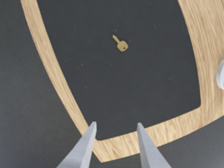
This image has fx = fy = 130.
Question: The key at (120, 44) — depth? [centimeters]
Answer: About 27.0 centimetres.

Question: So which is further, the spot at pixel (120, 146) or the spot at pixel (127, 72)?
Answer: The spot at pixel (120, 146).

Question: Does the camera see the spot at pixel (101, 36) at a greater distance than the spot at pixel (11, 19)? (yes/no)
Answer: No.

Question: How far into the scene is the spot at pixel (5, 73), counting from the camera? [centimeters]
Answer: About 107.5 centimetres.

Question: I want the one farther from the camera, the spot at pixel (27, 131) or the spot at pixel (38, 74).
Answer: The spot at pixel (27, 131).

